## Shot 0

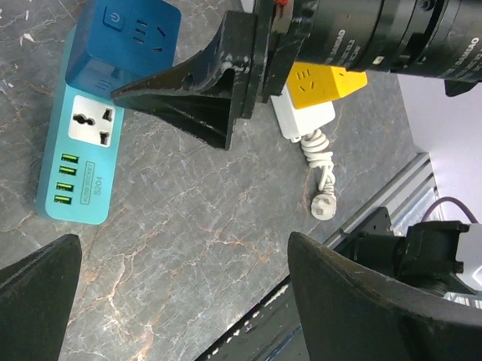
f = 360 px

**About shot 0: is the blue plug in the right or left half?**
left

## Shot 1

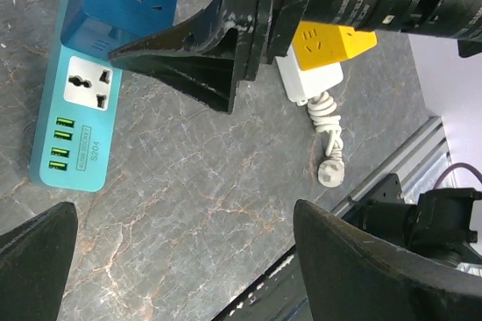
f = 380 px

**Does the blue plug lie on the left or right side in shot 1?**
left

